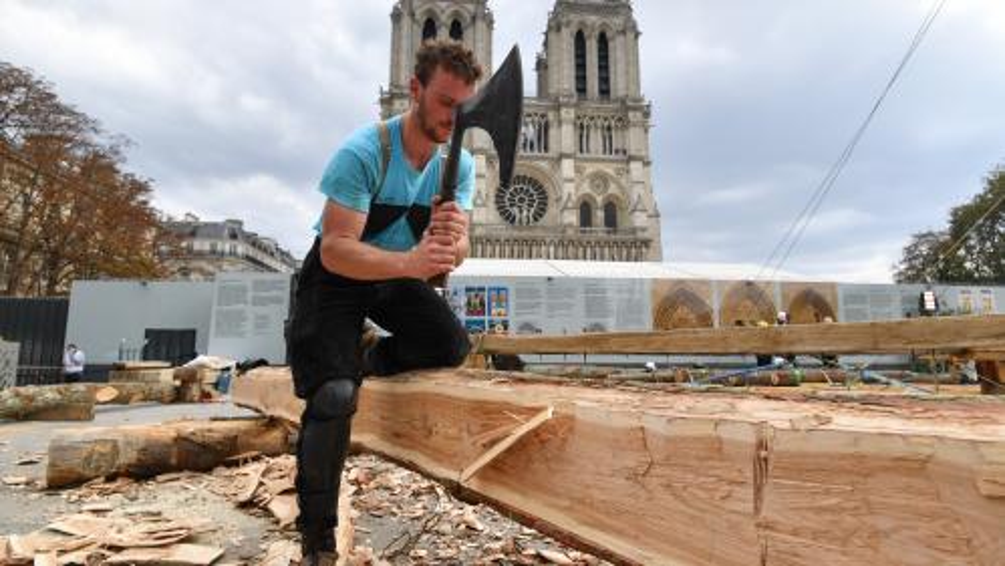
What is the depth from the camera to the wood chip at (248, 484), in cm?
324.3
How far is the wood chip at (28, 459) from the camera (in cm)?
418.4
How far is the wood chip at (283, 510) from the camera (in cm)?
283.6
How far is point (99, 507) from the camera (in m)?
2.88
